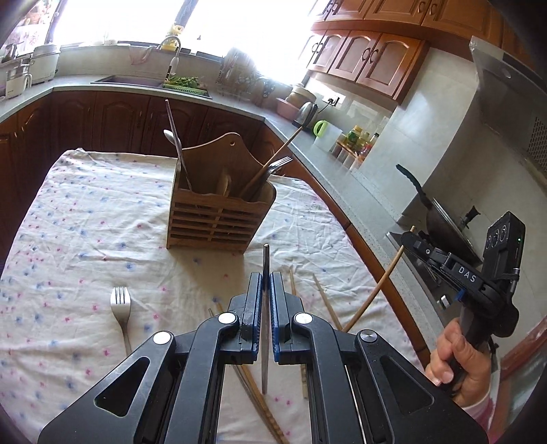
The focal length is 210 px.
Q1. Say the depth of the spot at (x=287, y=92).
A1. 153.1 cm

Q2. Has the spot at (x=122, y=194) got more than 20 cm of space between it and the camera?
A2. Yes

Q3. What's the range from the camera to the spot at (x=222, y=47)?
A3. 127.1 cm

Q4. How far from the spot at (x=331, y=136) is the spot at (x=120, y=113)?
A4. 123.6 cm

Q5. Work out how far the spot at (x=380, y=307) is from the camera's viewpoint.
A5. 41.1 cm

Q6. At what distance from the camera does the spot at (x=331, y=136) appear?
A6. 110.1 cm

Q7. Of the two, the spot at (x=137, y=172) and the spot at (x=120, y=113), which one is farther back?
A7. The spot at (x=120, y=113)

